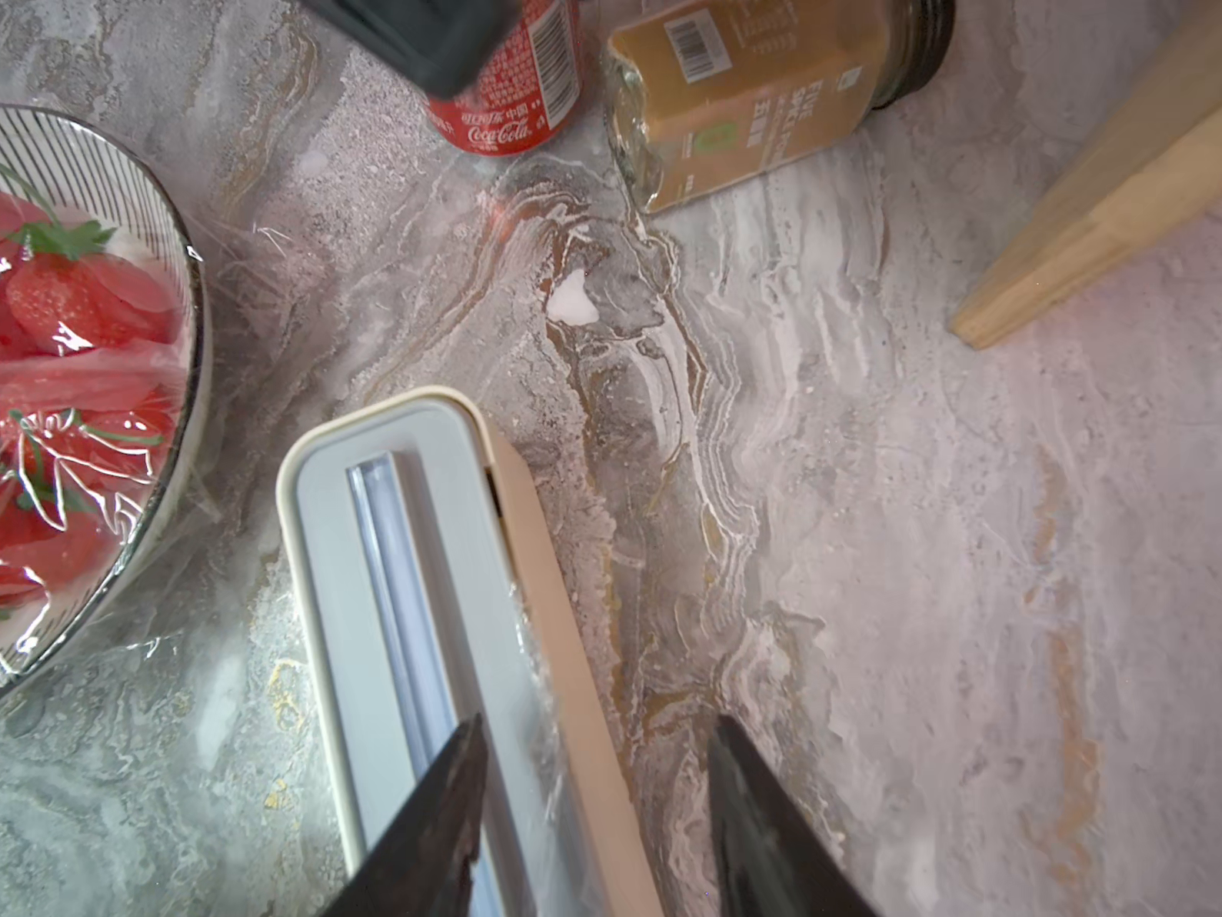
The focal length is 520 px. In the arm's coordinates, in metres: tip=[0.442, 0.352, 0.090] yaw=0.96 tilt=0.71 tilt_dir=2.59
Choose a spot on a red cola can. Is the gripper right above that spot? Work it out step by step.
Red cola can: at (510, 113)
Going straight down, the gripper lands at: (605, 682)
Offset right in the picture ≈ -0.032 m
Offset up in the picture ≈ 0.179 m
Picture right, in the arm's axes = (cos(yaw), sin(yaw)) = (cos(0.96), sin(0.96)) = (0.574, 0.819)
Picture up, in the arm's axes = (-sin(yaw), cos(yaw)) = (-0.819, 0.574)
Move = offset right × picture right + offset up × picture up = -0.032 × (0.574, 0.819) + 0.179 × (-0.819, 0.574) = (-0.165, 0.077) m
New position = tip + move = (0.442, 0.352) + (-0.165, 0.077) = (0.277, 0.429) m
Distance to move = √((-0.165)² + 0.077²) = 0.182 m
Lined up (within 0.02 m)? 0.182 ≥ 0.02, so no
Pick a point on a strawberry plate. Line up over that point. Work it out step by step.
Strawberry plate: at (33, 351)
Going straight down, the gripper lands at: (605, 682)
Offset right in the picture ≈ -0.178 m
Offset up in the picture ≈ 0.094 m
Picture right, in the arm's axes = (cos(yaw), sin(yaw)) = (cos(0.96), sin(0.96)) = (0.574, 0.819)
Picture up, in the arm's axes = (-sin(yaw), cos(yaw)) = (-0.819, 0.574)
Move = offset right × picture right + offset up × picture up = -0.178 × (0.574, 0.819) + 0.094 × (-0.819, 0.574) = (-0.179, -0.092) m
New position = tip + move = (0.442, 0.352) + (-0.179, -0.092) = (0.263, 0.260) m
Distance to move = √((-0.179)² + (-0.092)²) = 0.201 m
Lined up before the move (within 0.02 m)? 0.201 ≥ 0.02, so no
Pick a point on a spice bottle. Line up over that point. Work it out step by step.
Spice bottle: at (740, 81)
Going straight down, the gripper lands at: (605, 682)
Offset right in the picture ≈ 0.042 m
Offset up in the picture ≈ 0.165 m
Picture right, in the arm's axes = (cos(yaw), sin(yaw)) = (cos(0.96), sin(0.96)) = (0.574, 0.819)
Picture up, in the arm's axes = (-sin(yaw), cos(yaw)) = (-0.819, 0.574)
Move = offset right × picture right + offset up × picture up = 0.042 × (0.574, 0.819) + 0.165 × (-0.819, 0.574) = (-0.111, 0.129) m
New position = tip + move = (0.442, 0.352) + (-0.111, 0.129) = (0.331, 0.481) m
Distance to move = √((-0.111)² + 0.129²) = 0.170 m
Lined up before the move (within 0.02 m)? 0.170 ≥ 0.02, so no
